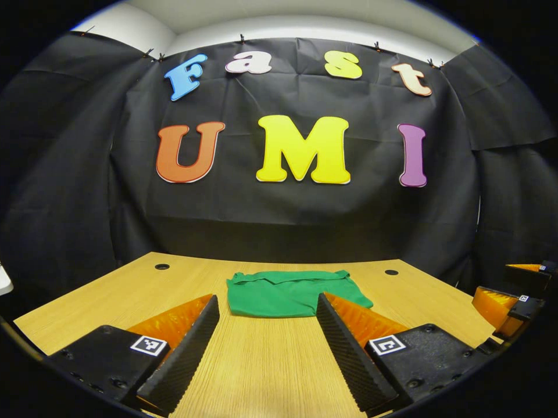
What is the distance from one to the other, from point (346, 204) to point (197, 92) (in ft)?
2.527

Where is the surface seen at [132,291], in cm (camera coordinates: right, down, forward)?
(-36.8, 23.8, 31.7)

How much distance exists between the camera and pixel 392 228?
0.635 meters

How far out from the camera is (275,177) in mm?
611

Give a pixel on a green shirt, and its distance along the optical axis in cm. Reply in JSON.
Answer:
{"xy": [294, 293], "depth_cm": 43.1}

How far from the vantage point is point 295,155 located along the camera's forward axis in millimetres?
607

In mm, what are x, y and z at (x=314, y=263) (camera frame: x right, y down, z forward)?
(133, 225, 647)

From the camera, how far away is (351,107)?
22.91 inches

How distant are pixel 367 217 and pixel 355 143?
306mm

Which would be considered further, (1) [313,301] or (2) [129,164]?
(2) [129,164]

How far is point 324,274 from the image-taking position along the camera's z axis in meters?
0.535

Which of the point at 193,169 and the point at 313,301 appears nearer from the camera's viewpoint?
the point at 313,301

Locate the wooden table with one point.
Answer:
(258, 371)

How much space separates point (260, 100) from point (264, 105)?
0.031m

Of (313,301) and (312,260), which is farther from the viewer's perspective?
(312,260)

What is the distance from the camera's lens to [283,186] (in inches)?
24.16

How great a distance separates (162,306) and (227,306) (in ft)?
0.509

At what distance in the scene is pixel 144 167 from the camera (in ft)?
1.872

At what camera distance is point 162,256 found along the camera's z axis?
57.4cm
